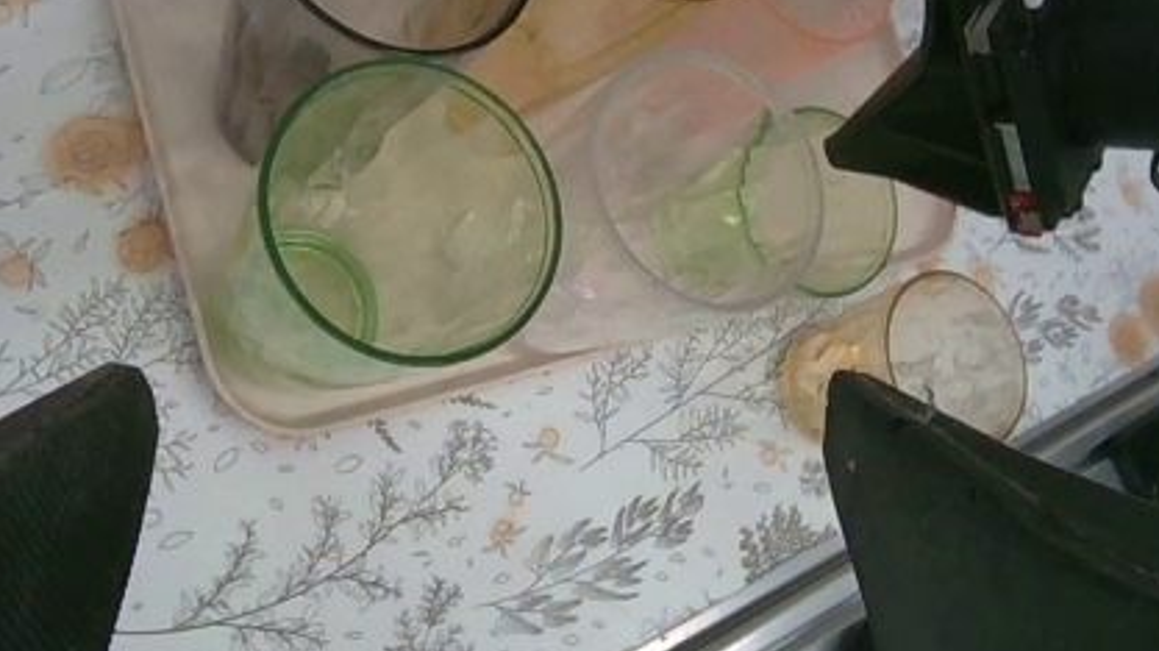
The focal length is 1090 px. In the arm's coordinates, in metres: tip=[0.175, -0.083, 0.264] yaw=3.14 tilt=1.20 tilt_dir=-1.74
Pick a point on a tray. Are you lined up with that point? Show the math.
Tray: pixel (162, 1)
Spot straight below the gripper: (210, 510)
Offset right in the picture: about -0.033 m
Offset up in the picture: about 0.191 m
Picture right, in the arm's axes = (cos(yaw), sin(yaw)) = (cos(3.14), sin(3.14)) = (-1.000, 0.002)
Picture up, in the arm's axes = (-sin(yaw), cos(yaw)) = (-0.002, -1.000)
Move = offset right * picture right + offset up * picture up = -0.033 * (-1.000, 0.002) + 0.191 * (-0.002, -1.000) = (0.033, -0.191) m
Target = tip + move = (0.175, -0.083) + (0.033, -0.191) = (0.208, -0.274) m
Distance to move = sqrt(0.033^2 + (-0.191)^2) = 0.194 m
Lined up (within 0.02 m)? 0.194 >= 0.02, so no
